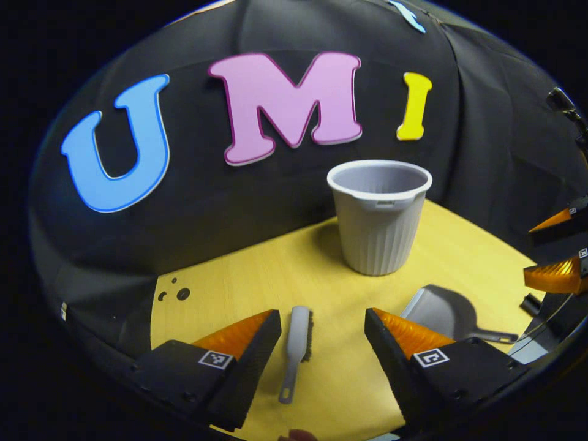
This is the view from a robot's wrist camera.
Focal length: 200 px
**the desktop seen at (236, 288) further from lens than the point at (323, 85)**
Yes.

